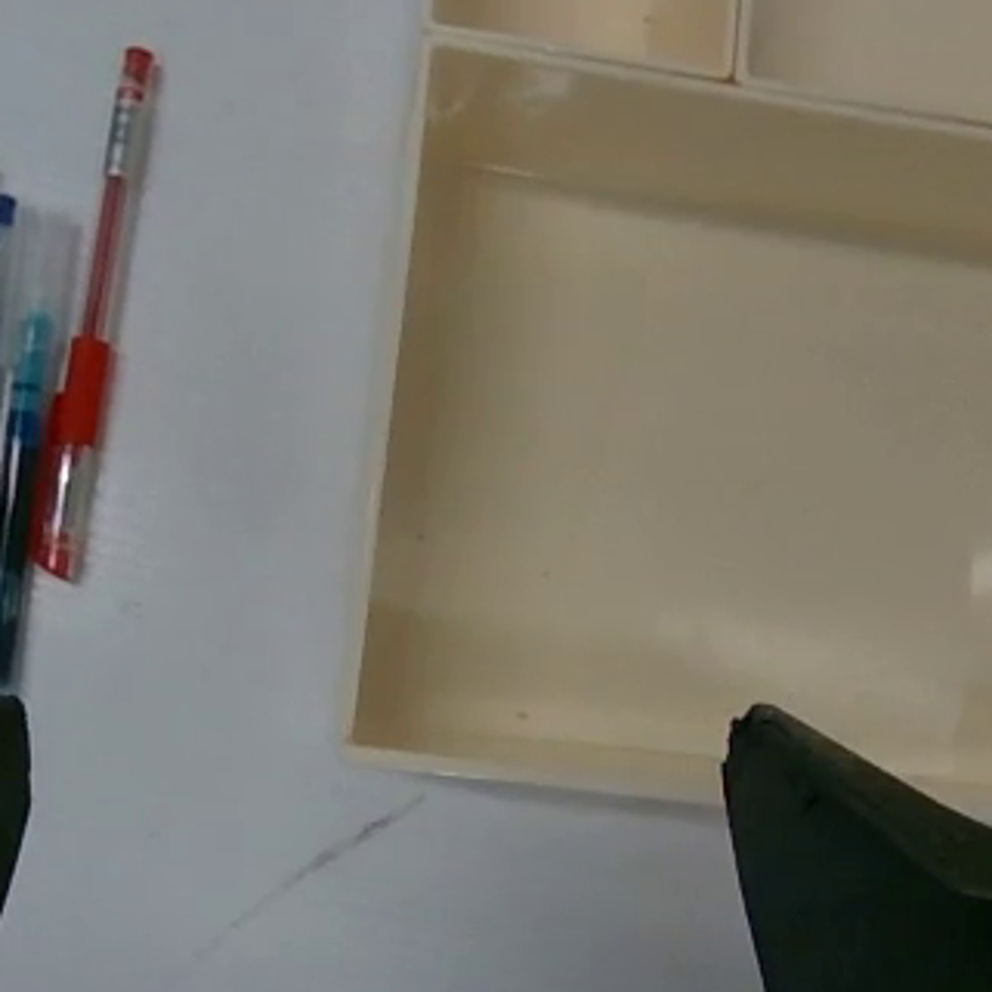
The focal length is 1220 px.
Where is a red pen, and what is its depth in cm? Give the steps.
Pixel: (72, 434)
Edge pixels: (52, 571), (132, 49)
Span in pixels = sqrt((132 - 52)^2 + (571 - 49)^2) = 528 px
Real span: about 14.7 cm
Depth = focal length * real span / span in pixels = 1220 * 14.7 / 528 = 34.0 cm
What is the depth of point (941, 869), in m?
0.092
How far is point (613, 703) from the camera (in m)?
0.341
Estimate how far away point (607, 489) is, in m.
0.344
